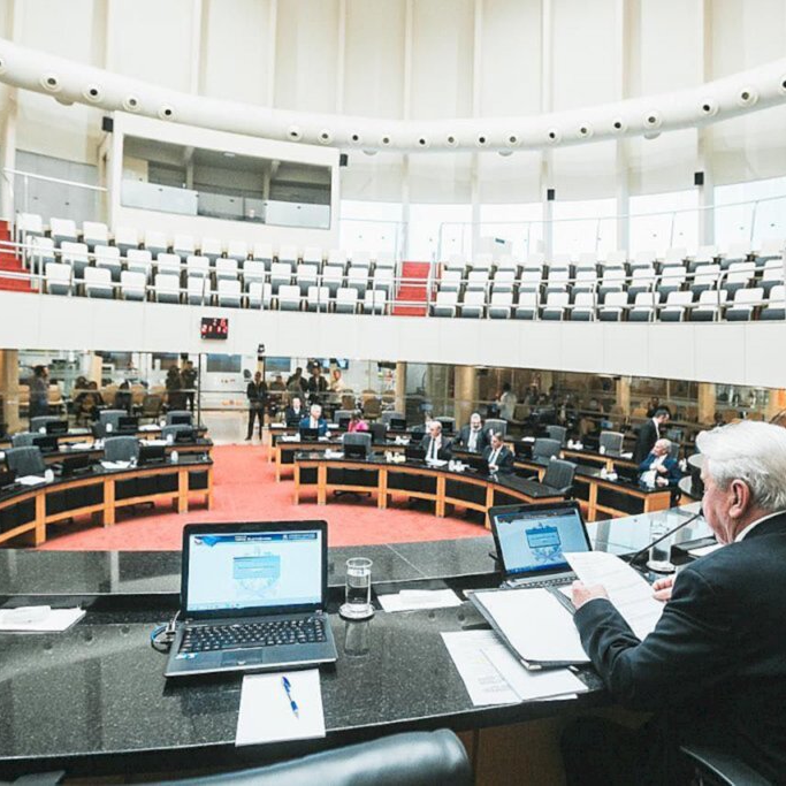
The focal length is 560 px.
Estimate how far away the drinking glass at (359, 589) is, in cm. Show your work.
Opposite edges: (357, 556), (356, 621)
Actual size parallel to the image plane ≈ 24.2 cm
Apparent size = √((357 - 356)² + (621 - 556)²) = 65 px
Depth = focal length · actual size / apparent size = 560 · 24.2 / 65 = 208.5 cm
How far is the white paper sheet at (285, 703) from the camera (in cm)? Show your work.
Opposite edges: (237, 712), (324, 712)
Actual size parallel to the image plane ≈ 22.6 cm
Apparent size = 324 - 237 = 87 px
Depth = focal length · actual size / apparent size = 560 · 22.6 / 87 = 145.5 cm
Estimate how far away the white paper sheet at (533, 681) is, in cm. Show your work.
Opposite edges: (481, 652), (588, 689)
Actual size parallel to the image plane ≈ 33.1 cm
Apparent size = √((588 - 481)² + (689 - 652)²) = 113 px
Depth = focal length · actual size / apparent size = 560 · 33.1 / 113 = 164.0 cm
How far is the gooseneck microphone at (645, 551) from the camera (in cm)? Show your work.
Opposite edges: (626, 561), (703, 515)
Actual size parallel to the image plane ≈ 41.6 cm
Apparent size = √((703 - 626)² + (561 - 515)²) = 90 px
Depth = focal length · actual size / apparent size = 560 · 41.6 / 90 = 258.8 cm
